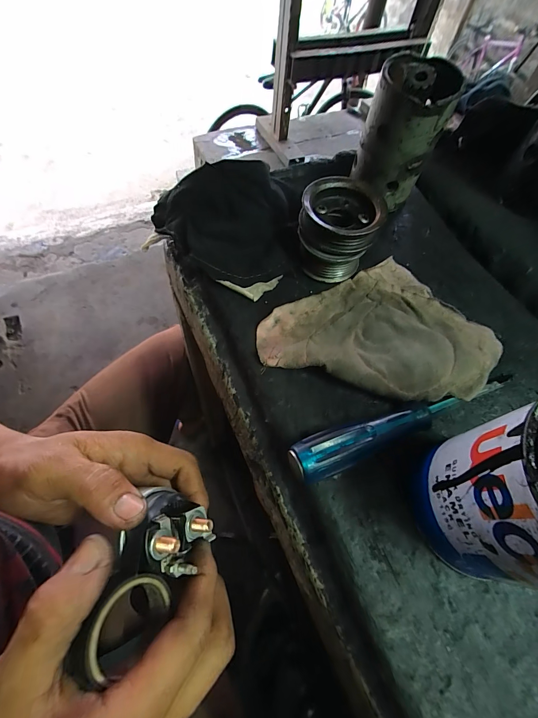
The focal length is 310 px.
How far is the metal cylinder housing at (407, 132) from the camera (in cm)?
29.5
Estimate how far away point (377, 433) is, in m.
0.206
